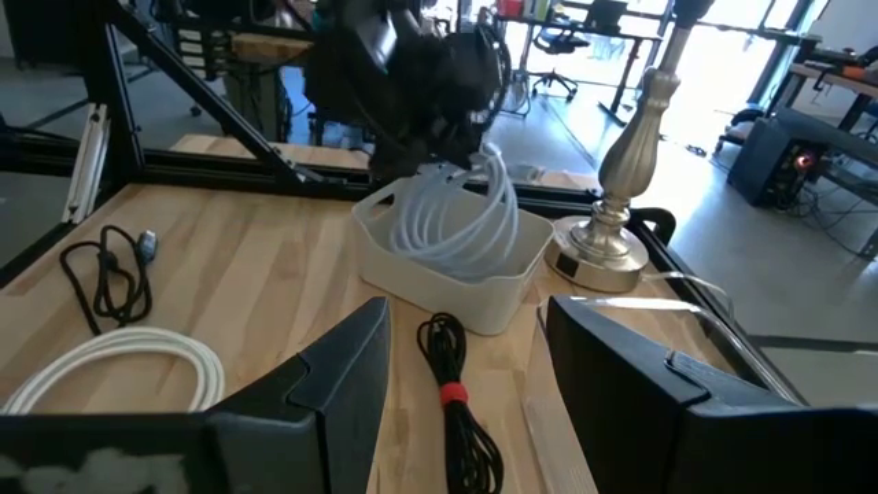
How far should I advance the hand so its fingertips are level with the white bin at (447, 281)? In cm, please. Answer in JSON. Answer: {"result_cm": 30.1}
